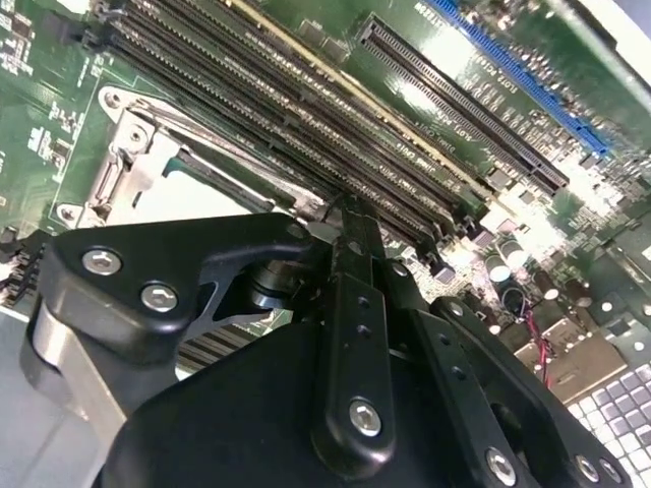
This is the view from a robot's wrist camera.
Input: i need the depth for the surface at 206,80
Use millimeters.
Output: I'd estimate 133 mm.
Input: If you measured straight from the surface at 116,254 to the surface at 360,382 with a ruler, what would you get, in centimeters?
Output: That's roughly 5.0 cm.
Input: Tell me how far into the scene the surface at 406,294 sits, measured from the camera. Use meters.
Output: 0.111 m.
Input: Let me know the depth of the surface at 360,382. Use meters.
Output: About 0.069 m from the camera.
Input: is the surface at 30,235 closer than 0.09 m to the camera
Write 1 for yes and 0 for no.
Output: 0
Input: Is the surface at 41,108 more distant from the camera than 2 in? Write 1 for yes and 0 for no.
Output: 1
